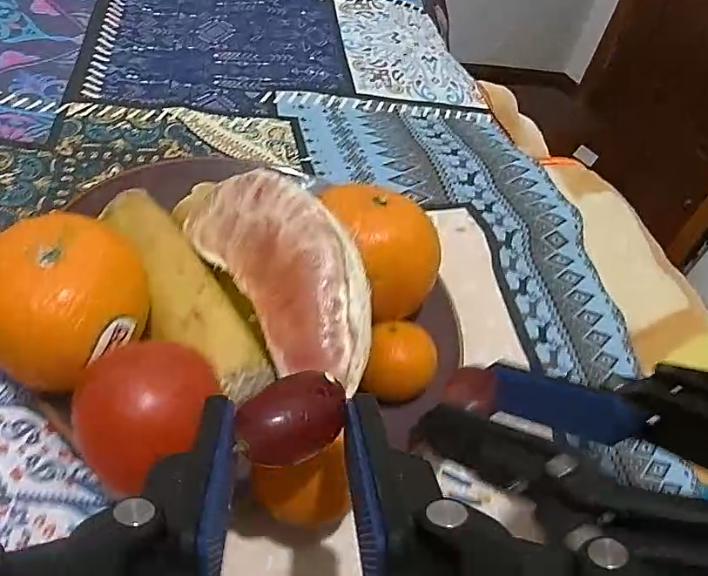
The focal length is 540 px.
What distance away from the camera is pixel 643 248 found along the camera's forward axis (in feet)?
1.23

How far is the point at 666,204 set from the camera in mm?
1768

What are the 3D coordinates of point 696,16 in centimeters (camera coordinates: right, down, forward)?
(127.8, -95.6, 146.8)

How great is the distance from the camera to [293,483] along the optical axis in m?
0.14

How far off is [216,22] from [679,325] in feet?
1.45

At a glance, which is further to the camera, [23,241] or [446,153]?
[446,153]

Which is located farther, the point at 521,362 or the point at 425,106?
the point at 425,106

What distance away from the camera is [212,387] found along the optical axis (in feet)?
0.47

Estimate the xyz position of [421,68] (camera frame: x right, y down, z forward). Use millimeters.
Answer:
(64, -195, 449)

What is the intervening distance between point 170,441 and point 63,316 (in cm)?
5.1

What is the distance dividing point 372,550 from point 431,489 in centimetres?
1.5

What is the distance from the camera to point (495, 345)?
0.27 metres

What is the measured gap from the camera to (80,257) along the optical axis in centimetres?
15.1

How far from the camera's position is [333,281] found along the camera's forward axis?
0.18m

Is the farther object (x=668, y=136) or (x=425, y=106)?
(x=668, y=136)

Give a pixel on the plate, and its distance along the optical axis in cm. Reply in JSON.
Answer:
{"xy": [446, 315], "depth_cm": 25.2}

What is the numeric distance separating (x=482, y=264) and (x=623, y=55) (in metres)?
2.02

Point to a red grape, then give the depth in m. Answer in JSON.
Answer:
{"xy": [291, 416], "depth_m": 0.109}

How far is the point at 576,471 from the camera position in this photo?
0.12 m
